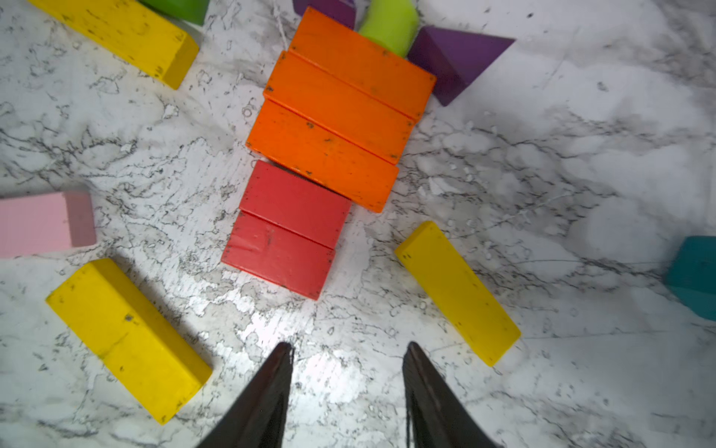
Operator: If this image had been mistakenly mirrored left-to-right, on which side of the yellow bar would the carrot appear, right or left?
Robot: Right.
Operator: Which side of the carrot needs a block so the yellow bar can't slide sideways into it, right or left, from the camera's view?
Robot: Right.
